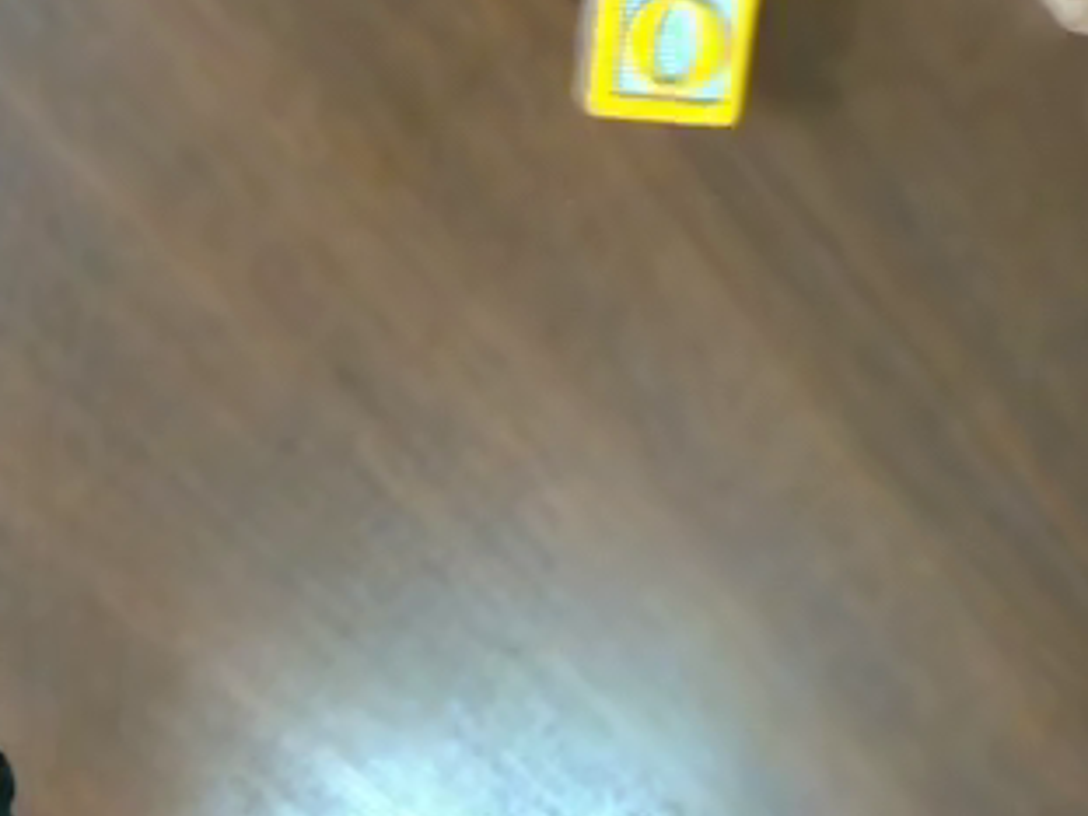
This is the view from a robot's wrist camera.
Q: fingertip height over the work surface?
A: I'd estimate 18.5 centimeters.
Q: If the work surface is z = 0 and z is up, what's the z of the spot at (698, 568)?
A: Its height is 0.0 centimeters.
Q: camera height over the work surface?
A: It's 26.3 centimeters up.
